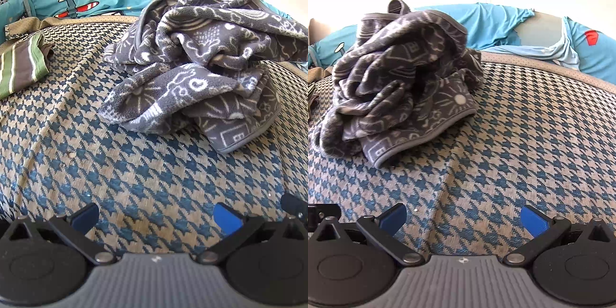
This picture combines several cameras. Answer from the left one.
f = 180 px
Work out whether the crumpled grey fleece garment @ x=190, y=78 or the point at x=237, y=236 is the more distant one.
The crumpled grey fleece garment @ x=190, y=78 sits farther back.

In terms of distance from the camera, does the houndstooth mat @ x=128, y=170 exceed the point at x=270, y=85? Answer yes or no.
no

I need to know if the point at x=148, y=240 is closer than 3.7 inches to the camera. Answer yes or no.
no

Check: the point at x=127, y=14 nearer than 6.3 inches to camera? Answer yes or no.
no

